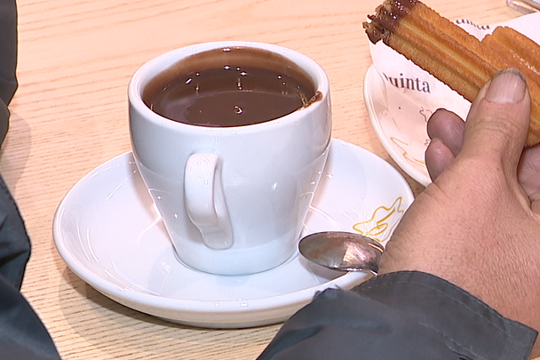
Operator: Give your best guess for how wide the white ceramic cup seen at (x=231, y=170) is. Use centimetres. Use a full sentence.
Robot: Width-wise, the white ceramic cup seen at (x=231, y=170) comes in at 9.1 cm.
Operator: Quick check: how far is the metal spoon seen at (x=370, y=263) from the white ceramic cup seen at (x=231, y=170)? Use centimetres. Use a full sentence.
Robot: The segment joining the metal spoon seen at (x=370, y=263) and the white ceramic cup seen at (x=231, y=170) has a length of 6.4 cm.
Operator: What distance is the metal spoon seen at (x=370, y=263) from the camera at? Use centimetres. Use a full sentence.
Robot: The metal spoon seen at (x=370, y=263) appears at a camera distance of 58.9 cm.
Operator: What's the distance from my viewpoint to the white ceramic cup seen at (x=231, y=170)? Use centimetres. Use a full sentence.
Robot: The depth at the white ceramic cup seen at (x=231, y=170) is 58.3 cm.
